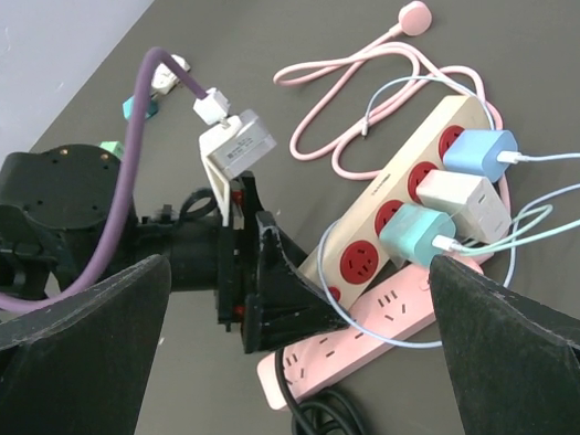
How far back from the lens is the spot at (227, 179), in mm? The spot at (227, 179) sits about 283 mm away.
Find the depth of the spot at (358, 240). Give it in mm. 346 mm or so.
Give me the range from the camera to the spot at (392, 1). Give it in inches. Roughly 22.0 in.
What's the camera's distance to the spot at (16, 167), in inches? About 9.7 in.
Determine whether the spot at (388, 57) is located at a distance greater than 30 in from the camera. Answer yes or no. No
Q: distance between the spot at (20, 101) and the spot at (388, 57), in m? Somewhere around 0.722 m.
